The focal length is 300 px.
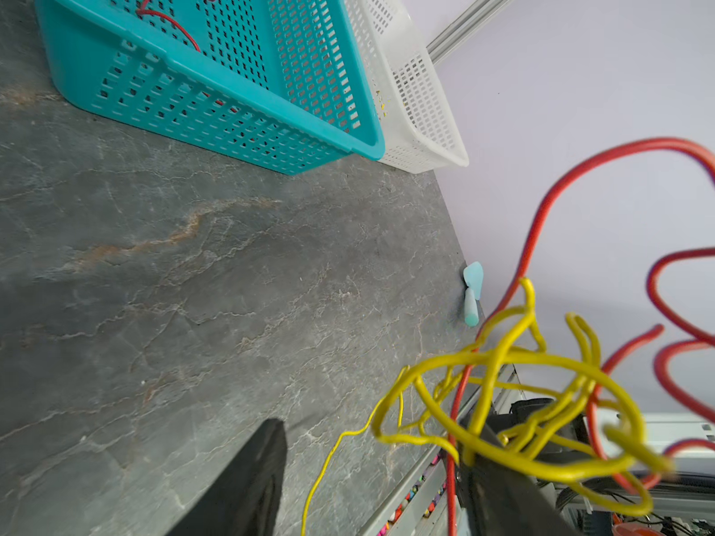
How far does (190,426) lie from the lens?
20.0 cm

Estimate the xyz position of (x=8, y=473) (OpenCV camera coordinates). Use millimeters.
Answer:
(-159, 88, 144)

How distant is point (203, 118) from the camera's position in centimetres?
22.4

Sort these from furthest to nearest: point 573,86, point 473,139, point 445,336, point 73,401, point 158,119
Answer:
point 473,139 → point 573,86 → point 445,336 → point 158,119 → point 73,401

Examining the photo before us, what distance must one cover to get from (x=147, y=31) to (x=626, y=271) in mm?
774

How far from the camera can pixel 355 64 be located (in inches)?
12.75

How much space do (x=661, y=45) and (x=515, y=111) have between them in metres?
0.248

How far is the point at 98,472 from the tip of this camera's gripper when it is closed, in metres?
0.163

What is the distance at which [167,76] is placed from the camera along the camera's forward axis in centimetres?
18.0

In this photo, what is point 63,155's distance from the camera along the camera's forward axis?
19.6 centimetres

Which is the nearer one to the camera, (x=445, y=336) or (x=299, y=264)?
(x=299, y=264)

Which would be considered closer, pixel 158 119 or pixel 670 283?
pixel 158 119

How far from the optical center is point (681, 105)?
0.519 metres

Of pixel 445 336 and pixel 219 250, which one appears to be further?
pixel 445 336

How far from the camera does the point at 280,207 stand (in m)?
0.318

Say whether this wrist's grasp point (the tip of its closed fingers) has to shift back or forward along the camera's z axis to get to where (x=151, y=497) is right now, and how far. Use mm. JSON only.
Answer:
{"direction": "forward", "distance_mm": 81}

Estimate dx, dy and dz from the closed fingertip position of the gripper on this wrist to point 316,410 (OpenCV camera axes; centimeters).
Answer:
(-3.8, 7.0, 17.9)

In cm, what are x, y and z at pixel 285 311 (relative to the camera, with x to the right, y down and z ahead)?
(-6.6, 3.7, 28.3)

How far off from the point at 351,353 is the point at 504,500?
0.881 feet

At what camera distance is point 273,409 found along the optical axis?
0.244 m

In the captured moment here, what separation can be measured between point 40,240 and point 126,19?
0.123 m

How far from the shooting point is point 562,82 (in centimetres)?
62.4

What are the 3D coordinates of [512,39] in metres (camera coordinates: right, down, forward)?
(0.356, -0.491, 0.675)

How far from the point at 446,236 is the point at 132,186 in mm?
566

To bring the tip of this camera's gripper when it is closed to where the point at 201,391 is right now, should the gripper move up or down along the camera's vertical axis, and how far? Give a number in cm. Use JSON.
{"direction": "down", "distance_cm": 2.9}

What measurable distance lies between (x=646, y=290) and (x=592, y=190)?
0.206m

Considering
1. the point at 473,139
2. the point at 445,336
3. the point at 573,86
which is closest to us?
the point at 445,336
